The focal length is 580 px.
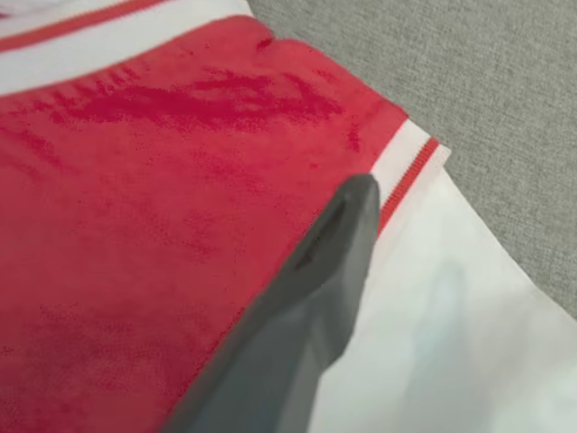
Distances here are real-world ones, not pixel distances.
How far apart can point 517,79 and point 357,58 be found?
0.058 metres

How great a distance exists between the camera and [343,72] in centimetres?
16.4

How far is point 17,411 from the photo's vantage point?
0.463 feet

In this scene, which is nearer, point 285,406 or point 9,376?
point 285,406

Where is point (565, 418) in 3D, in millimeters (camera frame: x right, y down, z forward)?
(68, 52, 137)

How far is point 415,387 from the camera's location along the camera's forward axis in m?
0.152

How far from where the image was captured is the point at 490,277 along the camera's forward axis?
0.528ft

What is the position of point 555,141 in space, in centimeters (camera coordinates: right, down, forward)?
(9.0, -2.4, 18.2)

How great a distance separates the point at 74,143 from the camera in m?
0.157

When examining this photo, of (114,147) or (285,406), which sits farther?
(114,147)

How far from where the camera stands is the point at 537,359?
14.5 cm

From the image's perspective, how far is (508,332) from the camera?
152 mm

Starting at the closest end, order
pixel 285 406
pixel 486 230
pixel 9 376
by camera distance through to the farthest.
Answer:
1. pixel 285 406
2. pixel 9 376
3. pixel 486 230

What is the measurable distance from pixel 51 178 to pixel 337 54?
0.266 feet

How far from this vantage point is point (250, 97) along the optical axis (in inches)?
6.24

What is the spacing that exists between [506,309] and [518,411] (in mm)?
28

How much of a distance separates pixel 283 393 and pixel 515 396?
0.091m

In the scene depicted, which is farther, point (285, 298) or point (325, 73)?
point (325, 73)

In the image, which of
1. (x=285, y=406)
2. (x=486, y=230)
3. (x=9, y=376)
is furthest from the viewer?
(x=486, y=230)

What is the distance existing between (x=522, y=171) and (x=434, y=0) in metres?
0.067

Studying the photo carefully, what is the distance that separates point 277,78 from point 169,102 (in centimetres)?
2.7

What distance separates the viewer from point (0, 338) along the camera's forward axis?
14.4 cm

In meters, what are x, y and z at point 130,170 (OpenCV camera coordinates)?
(-0.037, -0.012, 0.157)
